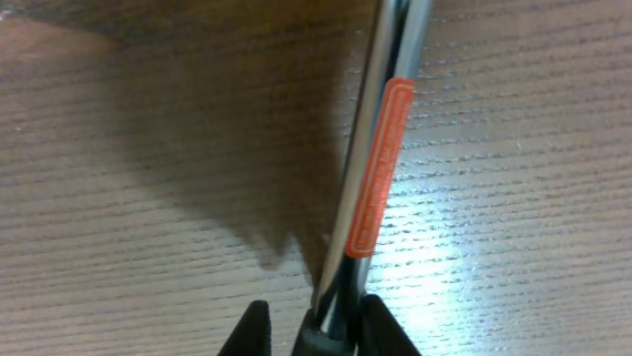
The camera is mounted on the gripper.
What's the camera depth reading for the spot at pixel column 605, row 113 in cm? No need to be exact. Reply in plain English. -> Close to 9 cm.
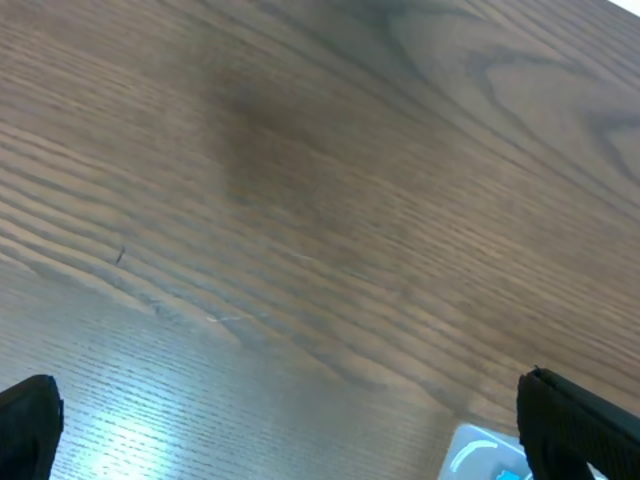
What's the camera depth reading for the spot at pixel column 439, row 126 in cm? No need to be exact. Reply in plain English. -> Close to 32 cm.
